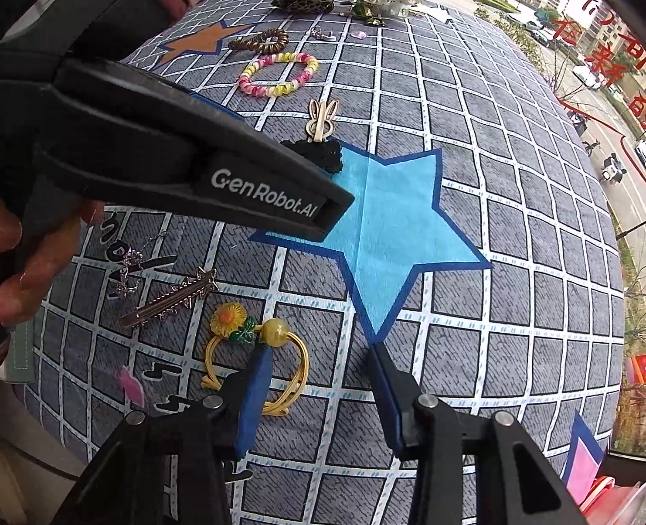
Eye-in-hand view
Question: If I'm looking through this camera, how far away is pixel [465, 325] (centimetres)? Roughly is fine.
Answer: About 13cm

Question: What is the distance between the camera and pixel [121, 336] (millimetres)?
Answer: About 124mm

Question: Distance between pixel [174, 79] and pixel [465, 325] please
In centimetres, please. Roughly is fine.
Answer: About 33cm

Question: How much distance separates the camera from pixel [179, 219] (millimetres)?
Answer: About 147mm

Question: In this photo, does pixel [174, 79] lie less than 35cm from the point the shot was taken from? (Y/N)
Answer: Y

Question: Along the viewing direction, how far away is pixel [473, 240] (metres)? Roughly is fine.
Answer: About 0.14m

